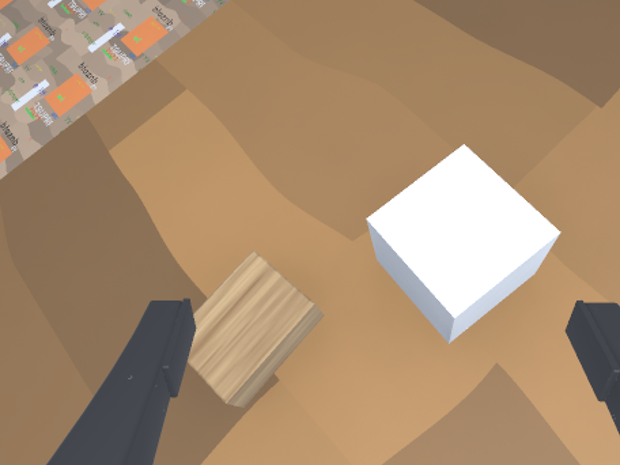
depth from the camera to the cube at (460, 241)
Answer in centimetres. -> around 16.4 cm
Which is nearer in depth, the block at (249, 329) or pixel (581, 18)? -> the block at (249, 329)
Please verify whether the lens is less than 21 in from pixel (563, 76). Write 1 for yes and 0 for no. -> 1
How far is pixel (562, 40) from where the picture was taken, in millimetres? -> around 233 mm
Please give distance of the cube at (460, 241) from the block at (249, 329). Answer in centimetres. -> around 8.0 cm
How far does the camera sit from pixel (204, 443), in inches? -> around 7.8 in
